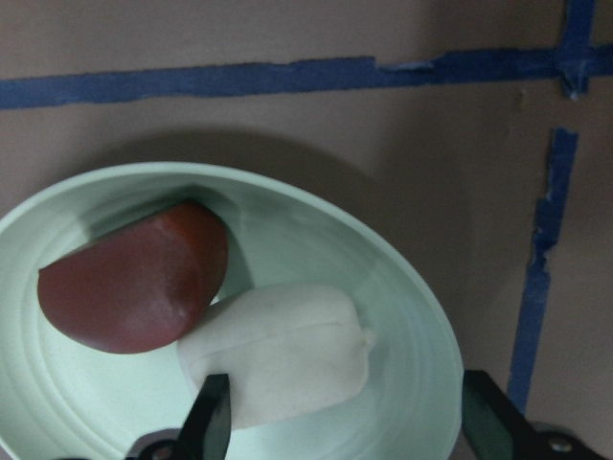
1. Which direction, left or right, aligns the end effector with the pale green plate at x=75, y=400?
left
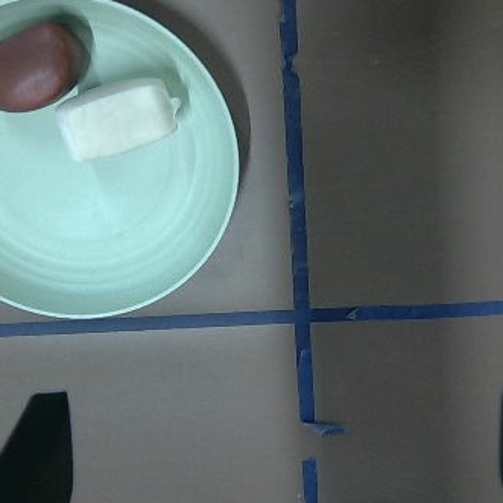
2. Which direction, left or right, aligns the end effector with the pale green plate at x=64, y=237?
left
